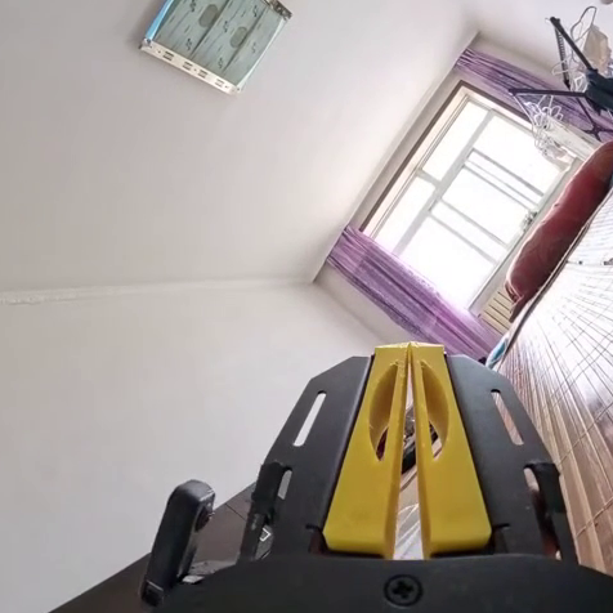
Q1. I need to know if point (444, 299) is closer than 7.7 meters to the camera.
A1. yes

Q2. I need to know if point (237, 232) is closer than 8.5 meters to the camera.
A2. yes

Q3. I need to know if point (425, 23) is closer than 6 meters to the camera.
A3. yes

